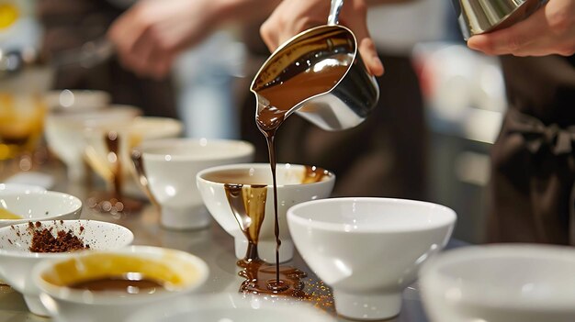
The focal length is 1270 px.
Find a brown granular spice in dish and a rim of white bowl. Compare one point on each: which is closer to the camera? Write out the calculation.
Brown granular spice in dish: at (55, 242), depth ≈ 89.9 cm
Rim of white bowl: at (124, 300), depth ≈ 75.6 cm
Comparison: 75.6 < 89.9
Closer to the camera: rim of white bowl
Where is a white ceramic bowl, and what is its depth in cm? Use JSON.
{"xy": [284, 200], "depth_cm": 95.3}
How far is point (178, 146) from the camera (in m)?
1.18
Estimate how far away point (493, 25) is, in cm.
93.7
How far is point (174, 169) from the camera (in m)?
1.07
